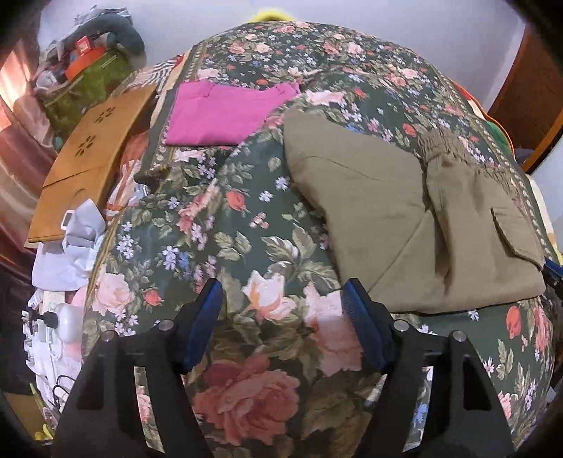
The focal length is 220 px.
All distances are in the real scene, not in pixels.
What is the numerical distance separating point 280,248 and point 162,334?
10.0 cm

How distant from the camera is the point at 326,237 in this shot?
0.15 meters

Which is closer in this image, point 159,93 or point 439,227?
point 439,227

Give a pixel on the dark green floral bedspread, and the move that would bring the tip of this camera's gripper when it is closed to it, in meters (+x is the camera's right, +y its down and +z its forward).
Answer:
(246, 247), offset (-0.025, -0.020, 0.023)

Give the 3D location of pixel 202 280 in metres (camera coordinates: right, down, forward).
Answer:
(-0.061, 0.041, 0.154)

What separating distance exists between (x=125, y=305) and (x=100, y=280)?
4.7 centimetres

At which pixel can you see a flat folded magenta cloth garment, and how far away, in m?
[225,113], 0.332 m

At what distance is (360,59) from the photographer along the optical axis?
0.42 metres

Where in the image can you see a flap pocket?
(514, 236)

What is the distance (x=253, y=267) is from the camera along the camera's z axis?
5.68 inches

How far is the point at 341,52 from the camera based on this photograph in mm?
439

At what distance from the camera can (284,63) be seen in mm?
435

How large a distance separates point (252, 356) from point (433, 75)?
0.68m

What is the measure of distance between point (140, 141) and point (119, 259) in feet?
1.13

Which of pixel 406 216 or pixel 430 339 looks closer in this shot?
pixel 430 339

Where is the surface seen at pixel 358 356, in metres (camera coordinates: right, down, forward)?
(0.039, 0.066, 0.092)

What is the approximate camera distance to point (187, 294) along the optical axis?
0.17 meters

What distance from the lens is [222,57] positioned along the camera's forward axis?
412mm

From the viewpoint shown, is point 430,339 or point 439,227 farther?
point 439,227

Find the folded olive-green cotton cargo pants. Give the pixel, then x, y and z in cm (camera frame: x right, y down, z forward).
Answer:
[405, 226], at (8.7, -0.1, 13.6)

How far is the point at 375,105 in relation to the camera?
0.812ft
